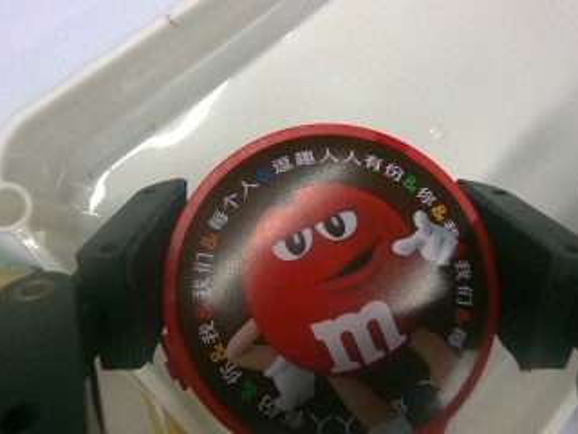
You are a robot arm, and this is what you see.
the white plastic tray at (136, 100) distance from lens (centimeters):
16.9
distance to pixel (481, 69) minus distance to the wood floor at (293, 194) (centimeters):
not in frame
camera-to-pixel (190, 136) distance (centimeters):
17.4
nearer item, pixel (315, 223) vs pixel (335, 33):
pixel (315, 223)
